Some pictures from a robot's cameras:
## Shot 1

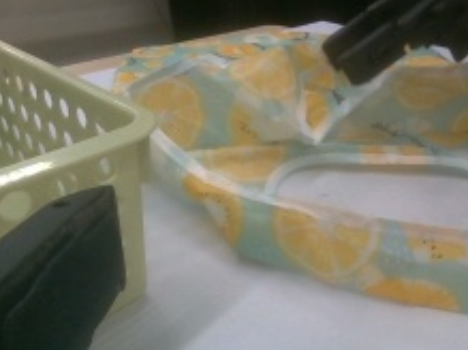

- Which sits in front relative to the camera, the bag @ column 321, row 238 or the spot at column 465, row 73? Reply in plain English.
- The bag @ column 321, row 238, by the look of it.
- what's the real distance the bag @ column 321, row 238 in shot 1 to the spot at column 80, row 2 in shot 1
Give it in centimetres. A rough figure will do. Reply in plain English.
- Around 157 cm, point to point.
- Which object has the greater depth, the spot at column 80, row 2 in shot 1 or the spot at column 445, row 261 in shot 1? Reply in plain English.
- That would be the spot at column 80, row 2 in shot 1.
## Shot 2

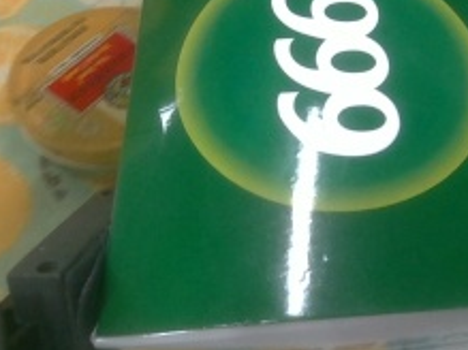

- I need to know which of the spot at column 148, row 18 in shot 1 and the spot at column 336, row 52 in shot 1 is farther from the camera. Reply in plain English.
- It would be the spot at column 148, row 18 in shot 1.
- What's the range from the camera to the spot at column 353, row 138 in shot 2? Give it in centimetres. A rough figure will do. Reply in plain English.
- The depth is 6 cm.
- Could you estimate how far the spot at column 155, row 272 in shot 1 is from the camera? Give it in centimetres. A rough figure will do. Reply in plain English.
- The depth is 22 cm.
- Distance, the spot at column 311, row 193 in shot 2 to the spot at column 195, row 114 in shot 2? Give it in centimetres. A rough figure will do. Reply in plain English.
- It's about 2 cm.
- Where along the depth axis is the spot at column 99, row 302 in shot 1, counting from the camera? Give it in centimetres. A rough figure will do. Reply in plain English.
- About 9 cm from the camera.
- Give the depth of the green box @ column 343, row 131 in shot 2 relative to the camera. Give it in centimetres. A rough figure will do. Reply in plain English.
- Roughly 6 cm.
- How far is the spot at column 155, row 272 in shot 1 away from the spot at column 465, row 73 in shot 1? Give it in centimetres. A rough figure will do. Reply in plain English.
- Close to 26 cm.
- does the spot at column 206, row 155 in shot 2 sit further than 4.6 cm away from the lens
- Yes
